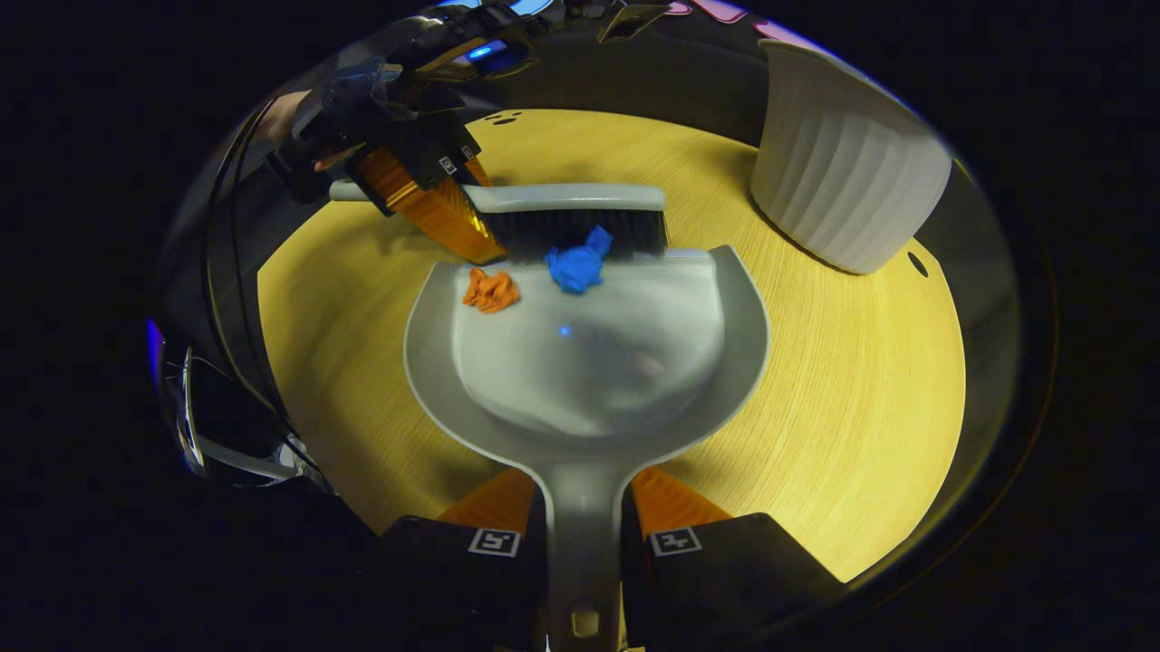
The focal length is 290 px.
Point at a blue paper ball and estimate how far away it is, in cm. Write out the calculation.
Position in the image: (577, 264)
Edges: (552, 278), (609, 249)
Apparent size = sqrt((609 - 552)^2 + (278 - 249)^2) = 64 px
Actual size: about 4.2 cm
Distance = focal length * actual size / apparent size = 290 * 4.2 / 64 = 19.0 cm
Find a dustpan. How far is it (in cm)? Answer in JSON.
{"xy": [589, 362], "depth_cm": 17.2}
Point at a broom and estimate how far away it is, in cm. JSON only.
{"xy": [565, 218], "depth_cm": 17.1}
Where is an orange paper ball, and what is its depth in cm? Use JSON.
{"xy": [490, 290], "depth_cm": 19.1}
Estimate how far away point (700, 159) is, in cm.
31.3
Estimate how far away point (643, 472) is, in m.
0.116
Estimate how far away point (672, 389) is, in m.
0.157
